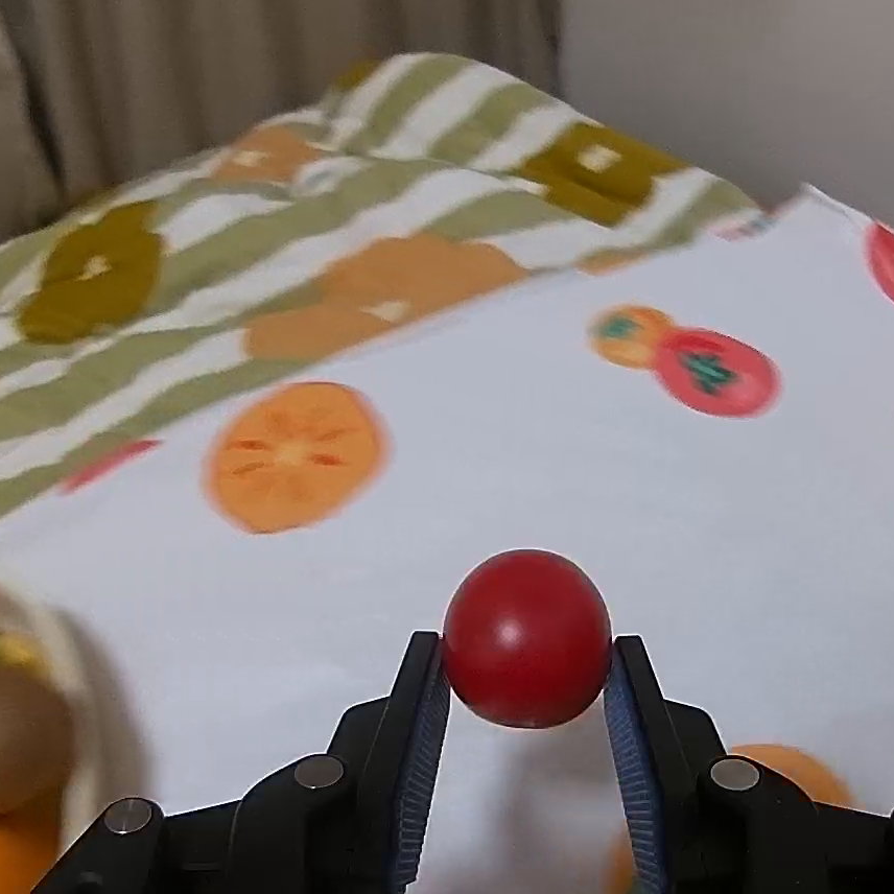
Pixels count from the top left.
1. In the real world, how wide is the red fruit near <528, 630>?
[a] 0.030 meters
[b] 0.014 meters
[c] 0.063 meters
a
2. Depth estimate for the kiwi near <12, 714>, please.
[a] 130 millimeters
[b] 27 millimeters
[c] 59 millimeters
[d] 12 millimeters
a
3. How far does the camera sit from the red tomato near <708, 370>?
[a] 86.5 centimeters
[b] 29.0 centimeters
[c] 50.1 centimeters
b
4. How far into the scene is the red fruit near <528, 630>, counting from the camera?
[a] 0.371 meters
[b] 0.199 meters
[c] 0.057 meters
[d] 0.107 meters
d
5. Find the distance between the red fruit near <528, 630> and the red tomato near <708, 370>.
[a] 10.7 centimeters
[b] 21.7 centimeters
b
